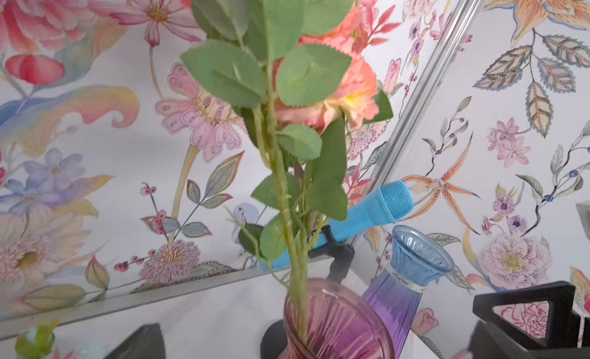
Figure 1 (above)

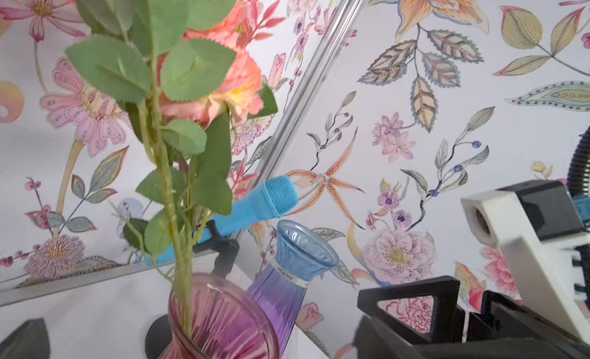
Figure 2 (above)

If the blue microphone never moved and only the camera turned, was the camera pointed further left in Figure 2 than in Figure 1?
No
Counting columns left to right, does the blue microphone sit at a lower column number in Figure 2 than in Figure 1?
Yes
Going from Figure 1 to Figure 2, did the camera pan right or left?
Right
